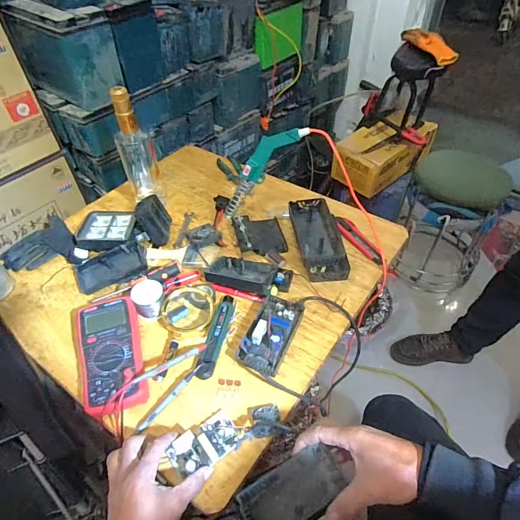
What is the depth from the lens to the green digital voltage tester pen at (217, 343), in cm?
62.4
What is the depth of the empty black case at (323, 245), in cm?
74.6
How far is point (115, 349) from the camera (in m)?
0.55
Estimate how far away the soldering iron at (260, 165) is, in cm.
71.0
